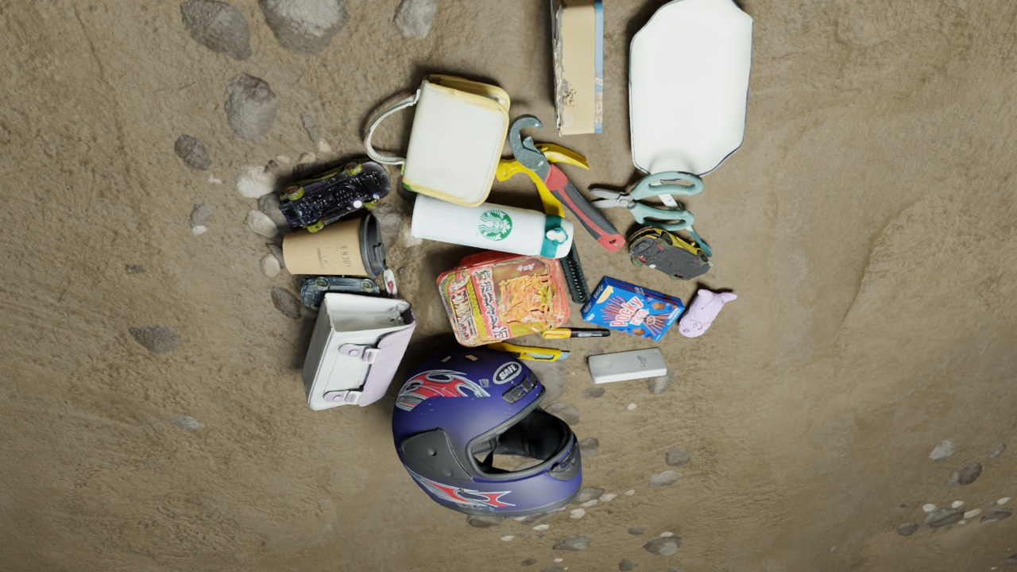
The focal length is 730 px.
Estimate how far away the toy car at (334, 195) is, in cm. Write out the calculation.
Edges: (284, 216), (387, 171)
Physical span parallel to the image plane ≈ 15.5 cm
Apparent span = √((387 − 284)² + (216 − 171)²) = 112 px
Distance from the camera = focal length × physical span ÷ apparent span = 730 × 15.5 ÷ 112 = 101.0 cm
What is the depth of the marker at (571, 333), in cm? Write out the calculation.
Edges: (541, 333), (610, 332)
Physical span parallel to the image plane ≈ 11.9 cm
Apparent span = √((610 − 541)² + (333 − 332)²) = 69 px
Distance from the camera = focal length × physical span ÷ apparent span = 730 × 11.9 ÷ 69 = 125.9 cm
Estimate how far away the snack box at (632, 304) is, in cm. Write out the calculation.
Edges: (590, 296), (675, 321)
Physical span parallel to the image plane ≈ 14.9 cm
Apparent span = √((675 − 590)² + (321 − 296)²) = 89 px
Distance from the camera = focal length × physical span ÷ apparent span = 730 × 14.9 ÷ 89 = 122.2 cm
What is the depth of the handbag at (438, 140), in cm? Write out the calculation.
Edges: (369, 126), (499, 162)
Physical span parallel to the image plane ≈ 17.8 cm
Apparent span = √((499 − 369)² + (162 − 126)²) = 135 px
Distance from the camera = focal length × physical span ÷ apparent span = 730 × 17.8 ÷ 135 = 96.3 cm
